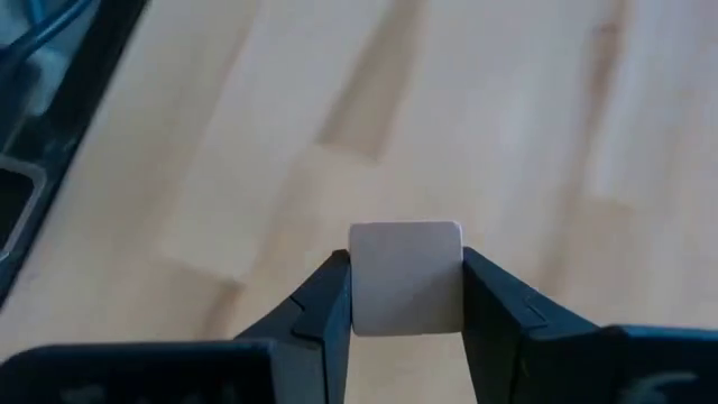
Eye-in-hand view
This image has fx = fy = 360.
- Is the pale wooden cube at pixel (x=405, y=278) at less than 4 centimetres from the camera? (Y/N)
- N.
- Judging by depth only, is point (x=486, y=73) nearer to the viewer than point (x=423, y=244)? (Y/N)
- N.
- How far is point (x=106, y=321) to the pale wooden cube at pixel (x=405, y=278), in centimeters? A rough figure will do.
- 14 centimetres.
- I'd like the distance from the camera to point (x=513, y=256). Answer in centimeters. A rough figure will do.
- 16 centimetres.
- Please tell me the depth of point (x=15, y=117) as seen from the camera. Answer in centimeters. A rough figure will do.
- 15 centimetres.
